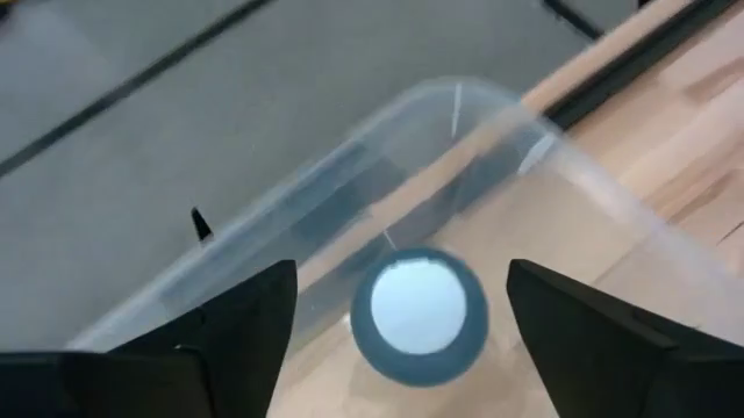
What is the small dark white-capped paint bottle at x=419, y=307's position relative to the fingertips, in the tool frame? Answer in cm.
Right 0.2 centimeters, down 0.5 centimeters and back 0.6 centimeters.

